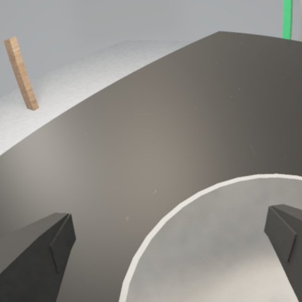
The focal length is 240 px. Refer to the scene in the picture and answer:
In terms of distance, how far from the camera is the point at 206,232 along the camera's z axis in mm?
138

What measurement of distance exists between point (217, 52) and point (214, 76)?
172mm

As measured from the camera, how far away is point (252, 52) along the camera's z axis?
512 mm

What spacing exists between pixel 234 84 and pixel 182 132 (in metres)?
0.16

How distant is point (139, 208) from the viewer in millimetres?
187

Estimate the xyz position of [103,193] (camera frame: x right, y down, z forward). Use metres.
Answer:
(-0.042, 0.037, 0.205)

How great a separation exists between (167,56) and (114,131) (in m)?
0.33

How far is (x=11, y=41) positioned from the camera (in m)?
2.20

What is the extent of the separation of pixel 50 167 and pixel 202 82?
0.890 feet

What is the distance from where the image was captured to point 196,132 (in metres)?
0.26

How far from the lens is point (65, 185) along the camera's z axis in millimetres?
218

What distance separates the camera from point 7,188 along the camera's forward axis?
0.22 meters

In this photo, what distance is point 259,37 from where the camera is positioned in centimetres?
65.5

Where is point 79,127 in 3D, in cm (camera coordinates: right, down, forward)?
(-9.4, -3.0, 30.4)

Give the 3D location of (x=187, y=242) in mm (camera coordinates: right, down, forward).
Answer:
(22, 54, 132)

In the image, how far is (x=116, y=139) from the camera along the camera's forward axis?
271 mm

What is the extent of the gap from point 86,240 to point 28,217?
0.07 m
